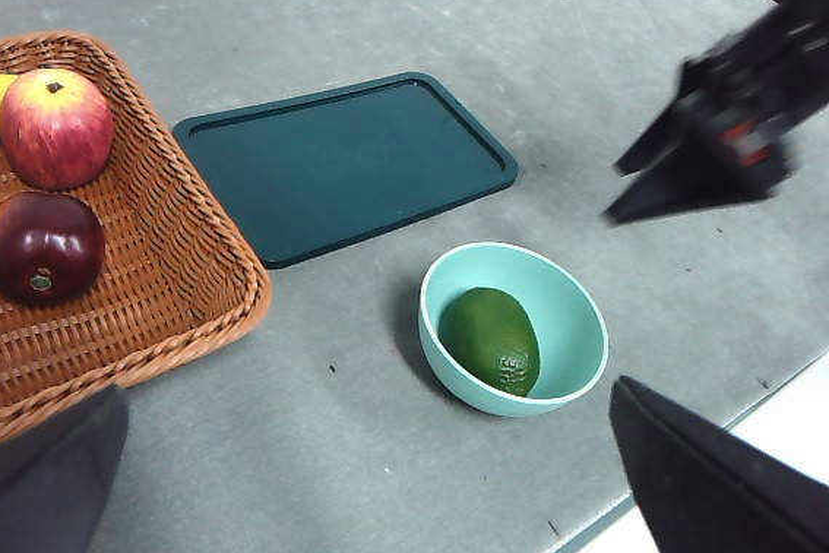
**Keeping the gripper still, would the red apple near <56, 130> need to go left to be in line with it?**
no

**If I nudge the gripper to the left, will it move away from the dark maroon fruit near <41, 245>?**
no

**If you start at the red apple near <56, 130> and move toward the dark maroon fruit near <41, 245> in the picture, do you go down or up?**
down

